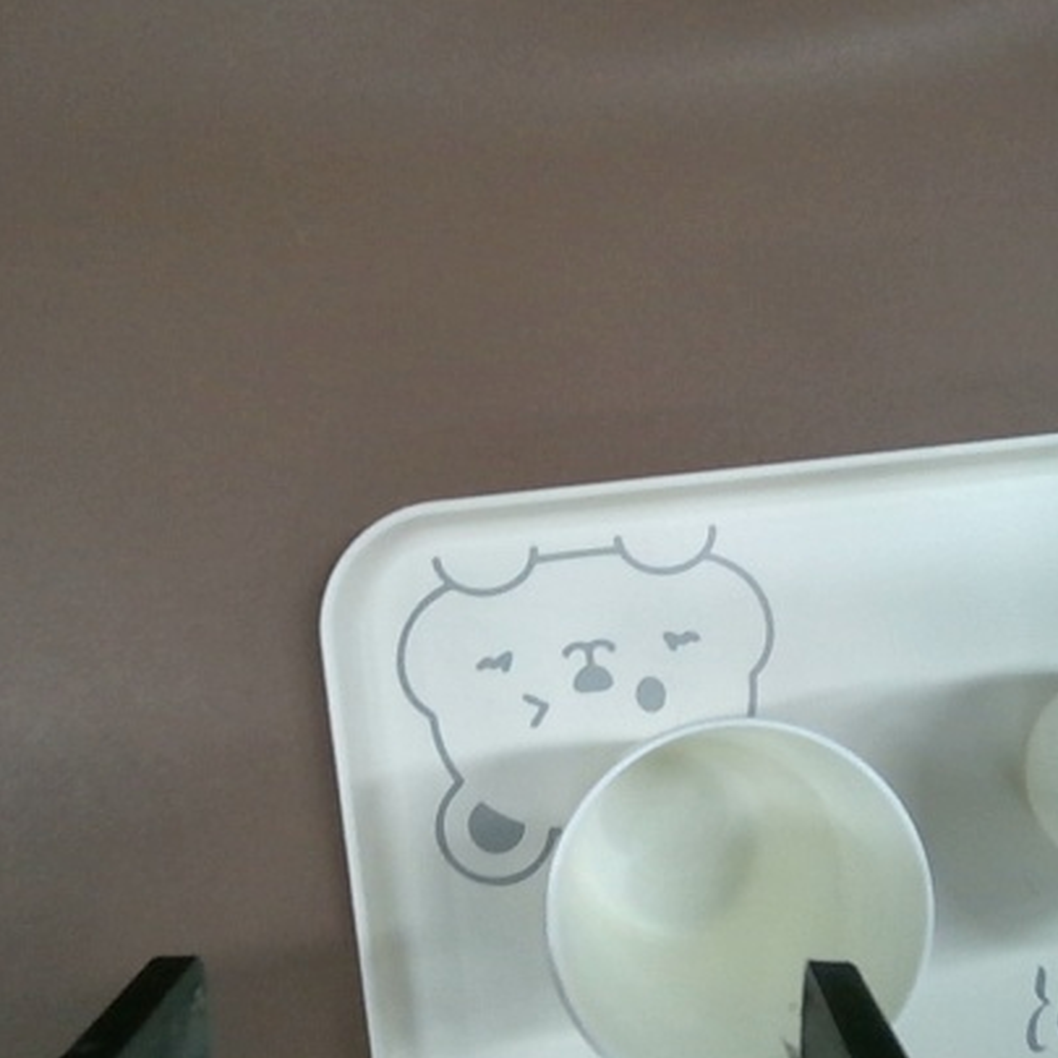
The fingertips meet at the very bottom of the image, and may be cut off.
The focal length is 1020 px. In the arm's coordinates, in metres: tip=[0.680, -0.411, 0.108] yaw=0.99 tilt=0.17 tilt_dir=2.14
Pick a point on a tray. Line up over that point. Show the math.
Tray: pixel (899, 602)
Spot straight below the gripper: (502, 890)
Error right in the image: about 0.112 m
Error up in the image: about 0.077 m
Image right, in the arm's axes = (cos(yaw), sin(yaw)) = (cos(0.99), sin(0.99)) = (0.549, 0.836)
Image up, in the arm's axes = (-sin(yaw), cos(yaw)) = (-0.836, 0.549)
Move = error right * image right + error up * image up = 0.112 * (0.549, 0.836) + 0.077 * (-0.836, 0.549) = (-0.003, 0.136) m
Goal = tip + move = (0.680, -0.411) + (-0.003, 0.136) = (0.677, -0.275) m
Length of the move = sqrt((-0.003)^2 + 0.136^2) = 0.136 m
Lined up to begin with (within 0.02 m)? 0.136 >= 0.02, so no
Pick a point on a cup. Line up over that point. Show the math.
Cup: pixel (743, 855)
Spot straight below the gripper: (502, 890)
Error right in the image: about 0.065 m
Error up in the image: about 0.008 m
Image right, in the arm's axes = (cos(yaw), sin(yaw)) = (cos(0.99), sin(0.99)) = (0.549, 0.836)
Image up, in the arm's axes = (-sin(yaw), cos(yaw)) = (-0.836, 0.549)
Move = error right * image right + error up * image up = 0.065 * (0.549, 0.836) + 0.008 * (-0.836, 0.549) = (0.029, 0.059) m
Goal = tip + move = (0.680, -0.411) + (0.029, 0.059) = (0.709, -0.352) m
Length of the move = sqrt(0.029^2 + 0.059^2) = 0.066 m
Lined up to begin with (within 0.02 m)? 0.066 >= 0.02, so no
